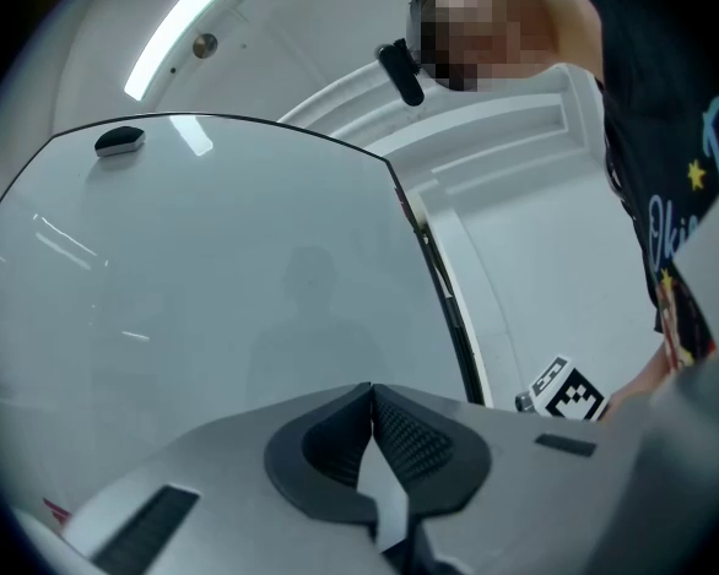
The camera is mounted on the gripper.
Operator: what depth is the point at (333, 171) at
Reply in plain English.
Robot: Maybe 39.2cm.
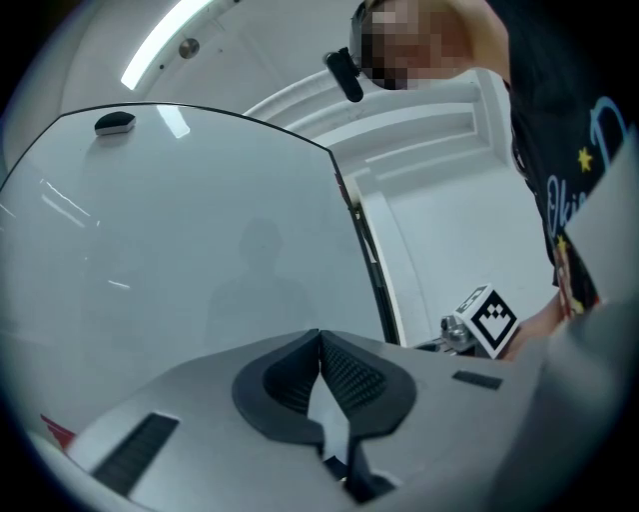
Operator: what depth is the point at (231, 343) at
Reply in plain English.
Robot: Maybe 16.8cm.
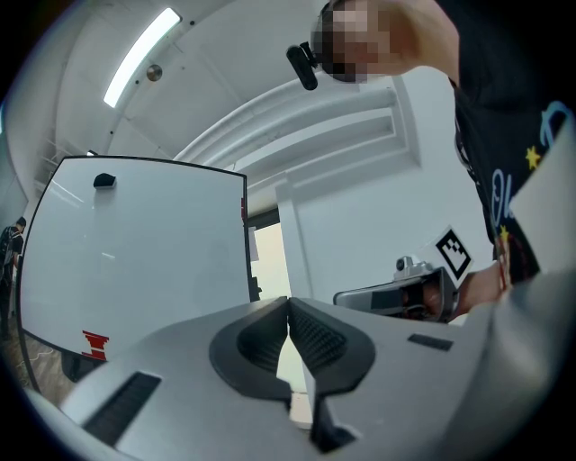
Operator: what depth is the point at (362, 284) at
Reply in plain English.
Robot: Maybe 65.6cm.
